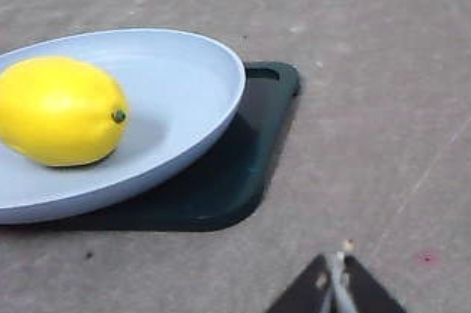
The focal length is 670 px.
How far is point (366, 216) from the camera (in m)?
0.33
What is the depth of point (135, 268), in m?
0.31
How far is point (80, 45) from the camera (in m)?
0.46
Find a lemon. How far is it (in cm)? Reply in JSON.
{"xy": [57, 110], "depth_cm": 33.8}
